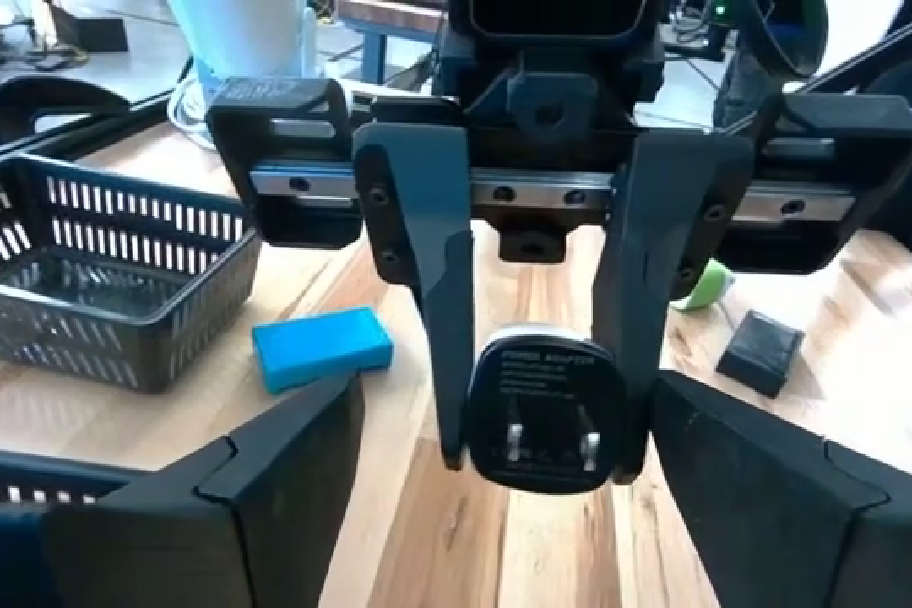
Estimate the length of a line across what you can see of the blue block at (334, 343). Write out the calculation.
True size ~ 6.1 cm
Opposite edges: (258, 361), (384, 332)
Size in pixels = sqrt((384 - 258)**2 + (361 - 332)**2) = 129 px
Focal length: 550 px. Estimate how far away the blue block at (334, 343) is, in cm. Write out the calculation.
Depth = focal length * true size / size in pixels = 550 * 6.1 / 129 = 26.0 cm
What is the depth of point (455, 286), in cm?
12.4
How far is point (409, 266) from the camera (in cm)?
16.3
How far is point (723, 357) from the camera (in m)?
0.32
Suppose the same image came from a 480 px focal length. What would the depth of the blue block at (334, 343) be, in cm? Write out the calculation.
Depth = focal length * true size / size in pixels = 480 * 6.1 / 129 = 22.7 cm
